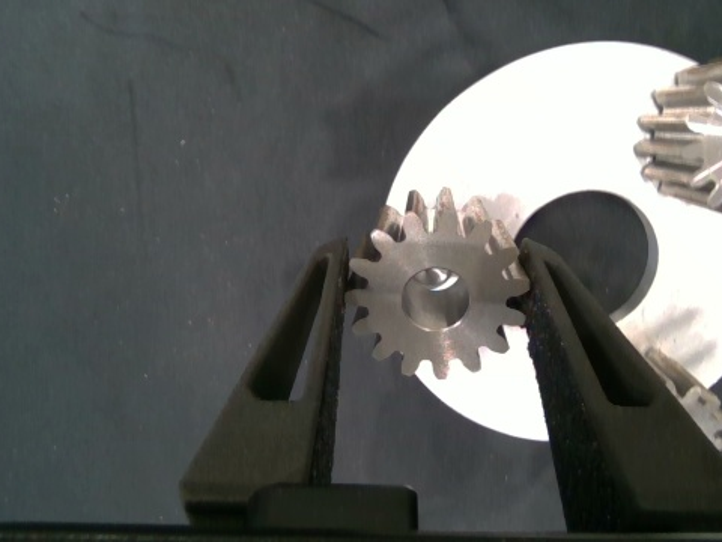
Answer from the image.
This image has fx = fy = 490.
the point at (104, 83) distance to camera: 15.9 cm
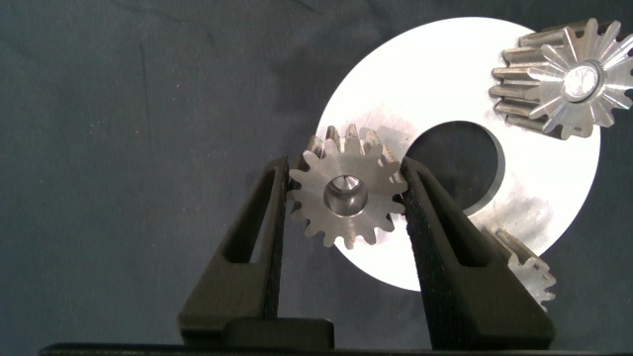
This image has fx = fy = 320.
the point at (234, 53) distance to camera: 14.7 cm
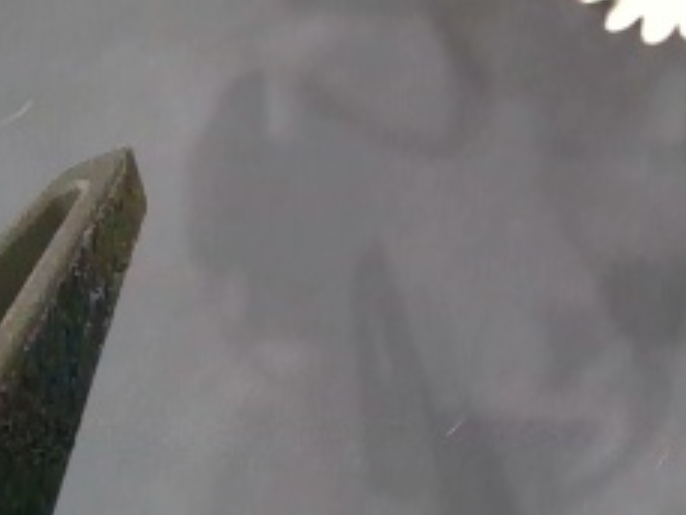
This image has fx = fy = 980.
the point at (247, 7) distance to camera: 21.7 cm
